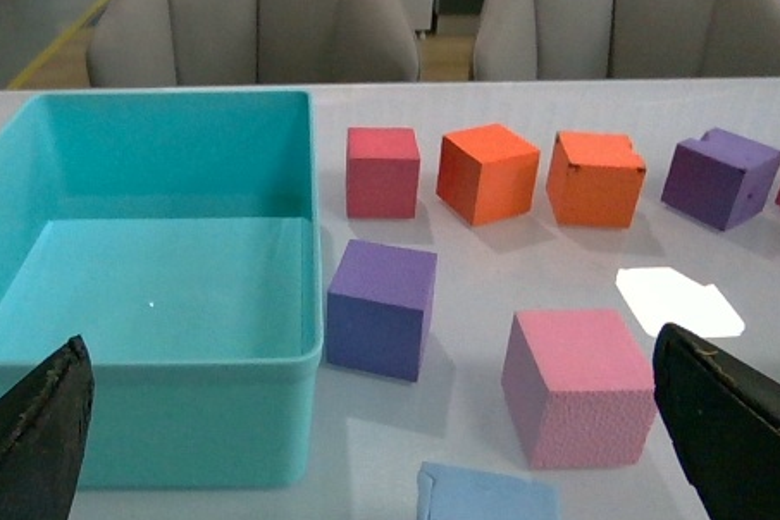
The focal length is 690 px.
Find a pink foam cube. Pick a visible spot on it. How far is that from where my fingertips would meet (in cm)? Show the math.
Where the fingertips would meet: pixel (350, 332), depth ≈ 10.2 cm
Pink foam cube: pixel (575, 376), depth ≈ 34.6 cm
Ahead = object depth - fingertip depth = 34.6 - 10.2 = 24.4 cm
Right of the fingertips ≈ 13.6 cm
Down from the fingertips ≈ 7.4 cm
Distance = √(ahead² + right² + down²) = √(24.4² + 13.6² + 7.4²) = 28.9 cm
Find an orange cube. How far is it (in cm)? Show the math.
Position in the image: (488, 164)
Opposite edges: (481, 222), (493, 124)
Apparent size = √((493 - 481)² + (222 - 124)²) = 99 px
Real size ≈ 8.6 cm
Distance = focal length · real size / apparent size = 690 · 8.6 / 99 = 59.9 cm
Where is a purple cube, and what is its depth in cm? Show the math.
Position in the image: (381, 290)
Opposite edges: (368, 371), (389, 247)
Apparent size = √((389 - 368)² + (371 - 247)²) = 126 px
Real size ≈ 7.8 cm
Distance = focal length · real size / apparent size = 690 · 7.8 / 126 = 42.7 cm
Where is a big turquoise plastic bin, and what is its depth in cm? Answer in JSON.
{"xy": [143, 221], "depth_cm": 58.7}
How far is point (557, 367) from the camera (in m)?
0.351
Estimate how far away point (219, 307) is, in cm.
48.9
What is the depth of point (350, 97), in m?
0.823
